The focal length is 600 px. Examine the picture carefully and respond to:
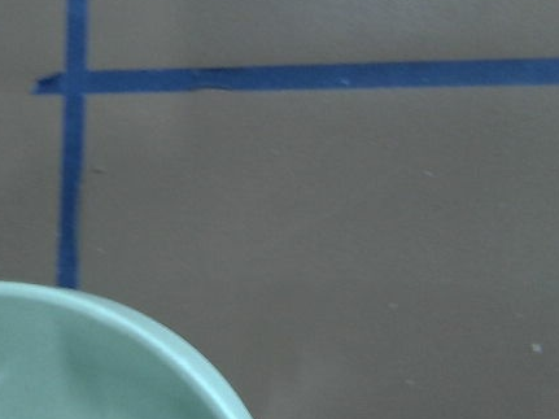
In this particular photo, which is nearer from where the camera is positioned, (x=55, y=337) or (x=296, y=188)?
(x=55, y=337)

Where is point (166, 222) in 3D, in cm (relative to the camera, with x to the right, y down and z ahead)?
(-4.6, 0.5, 24.3)

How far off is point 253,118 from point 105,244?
8.0cm

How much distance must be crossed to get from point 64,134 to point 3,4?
0.066 m

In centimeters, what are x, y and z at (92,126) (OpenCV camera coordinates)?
(-7.9, -3.5, 24.9)

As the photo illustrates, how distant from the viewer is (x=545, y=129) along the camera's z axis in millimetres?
230

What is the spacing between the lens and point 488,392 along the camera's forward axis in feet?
0.740

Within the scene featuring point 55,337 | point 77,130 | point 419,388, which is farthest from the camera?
point 77,130

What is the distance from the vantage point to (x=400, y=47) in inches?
9.34

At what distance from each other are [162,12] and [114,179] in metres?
0.073

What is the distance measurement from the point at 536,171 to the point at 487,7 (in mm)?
65

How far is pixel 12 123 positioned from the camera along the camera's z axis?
0.253 meters

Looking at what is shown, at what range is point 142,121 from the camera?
24.6cm

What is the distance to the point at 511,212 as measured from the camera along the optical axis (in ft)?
0.752

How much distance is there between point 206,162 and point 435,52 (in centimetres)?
9.8

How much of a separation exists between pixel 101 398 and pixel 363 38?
0.539 feet

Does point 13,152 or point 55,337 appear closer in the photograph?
point 55,337

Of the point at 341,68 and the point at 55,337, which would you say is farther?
the point at 341,68

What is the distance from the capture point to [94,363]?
0.187 metres

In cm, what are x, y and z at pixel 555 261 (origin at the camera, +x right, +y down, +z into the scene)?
(10.0, 1.9, 22.7)

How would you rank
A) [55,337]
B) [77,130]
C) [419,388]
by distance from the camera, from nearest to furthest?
[55,337] < [419,388] < [77,130]

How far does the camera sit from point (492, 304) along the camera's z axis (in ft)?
0.747

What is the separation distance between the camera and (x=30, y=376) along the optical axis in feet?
0.612
